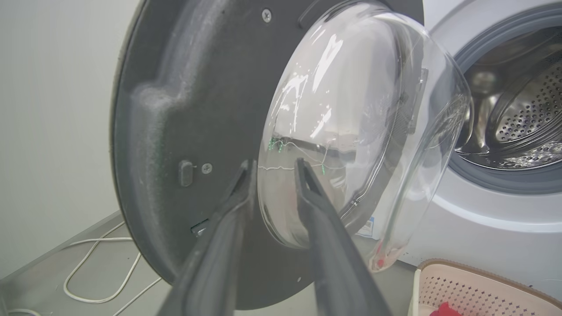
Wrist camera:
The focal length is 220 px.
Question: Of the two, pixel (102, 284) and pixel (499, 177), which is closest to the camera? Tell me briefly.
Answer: Of pixel (102, 284) and pixel (499, 177), nearest the camera position is pixel (499, 177).

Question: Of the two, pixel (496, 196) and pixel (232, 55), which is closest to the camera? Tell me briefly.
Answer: Of pixel (496, 196) and pixel (232, 55), nearest the camera position is pixel (232, 55).

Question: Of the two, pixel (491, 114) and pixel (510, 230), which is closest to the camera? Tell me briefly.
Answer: Of pixel (491, 114) and pixel (510, 230), nearest the camera position is pixel (510, 230).

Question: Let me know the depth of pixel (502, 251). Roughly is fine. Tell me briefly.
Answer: Looking through the camera, pixel (502, 251) is about 46 centimeters away.

